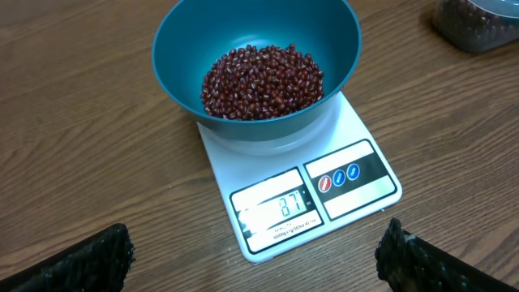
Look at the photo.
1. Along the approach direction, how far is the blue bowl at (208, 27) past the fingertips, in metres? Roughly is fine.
0.22 metres.
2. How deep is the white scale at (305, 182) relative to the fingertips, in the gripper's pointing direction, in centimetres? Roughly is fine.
13 centimetres.
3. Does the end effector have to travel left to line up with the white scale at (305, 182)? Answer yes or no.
No.
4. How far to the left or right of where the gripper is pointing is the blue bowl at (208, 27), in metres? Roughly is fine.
0.05 metres left.
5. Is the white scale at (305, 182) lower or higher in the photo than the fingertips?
Higher.
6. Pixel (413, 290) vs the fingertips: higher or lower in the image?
Lower.
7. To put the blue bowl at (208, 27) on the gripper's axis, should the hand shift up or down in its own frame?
Up.
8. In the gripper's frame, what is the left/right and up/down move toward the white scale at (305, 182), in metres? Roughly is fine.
0.04 metres right, 0.06 metres down.
